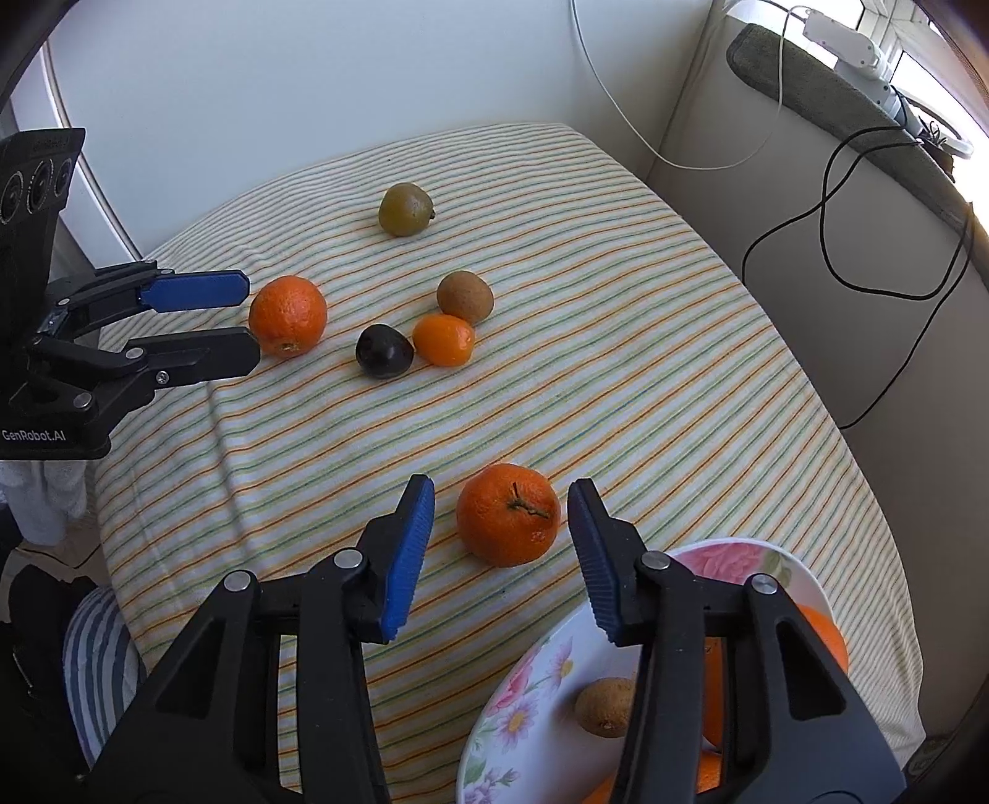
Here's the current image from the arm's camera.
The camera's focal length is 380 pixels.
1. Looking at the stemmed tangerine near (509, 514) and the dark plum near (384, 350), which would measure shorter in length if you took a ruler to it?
The dark plum
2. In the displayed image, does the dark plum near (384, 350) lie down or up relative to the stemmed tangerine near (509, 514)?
Up
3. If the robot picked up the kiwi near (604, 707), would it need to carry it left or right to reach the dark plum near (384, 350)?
Left
